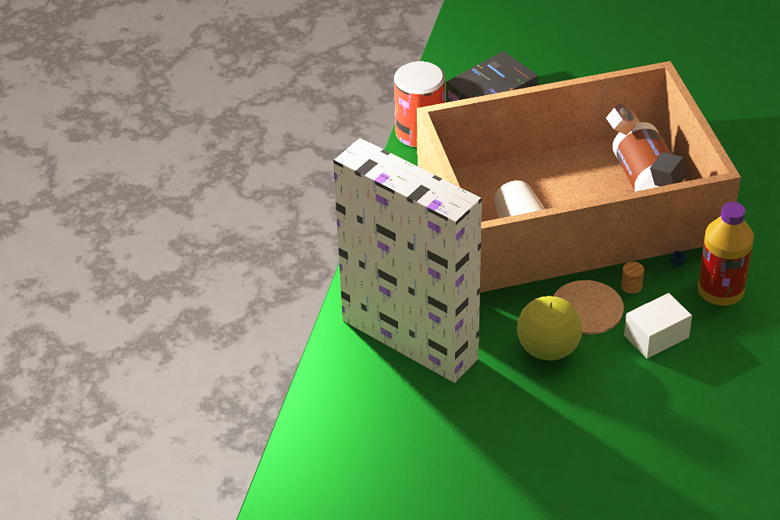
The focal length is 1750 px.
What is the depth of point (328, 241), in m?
3.771
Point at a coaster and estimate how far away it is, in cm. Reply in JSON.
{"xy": [593, 305], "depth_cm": 235.1}
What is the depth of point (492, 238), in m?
2.311
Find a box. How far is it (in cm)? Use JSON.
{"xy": [409, 257], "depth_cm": 216.3}
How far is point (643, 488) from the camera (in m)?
2.136
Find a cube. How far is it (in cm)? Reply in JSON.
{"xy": [668, 170], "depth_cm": 238.8}
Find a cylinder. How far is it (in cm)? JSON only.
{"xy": [632, 277], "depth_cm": 234.8}
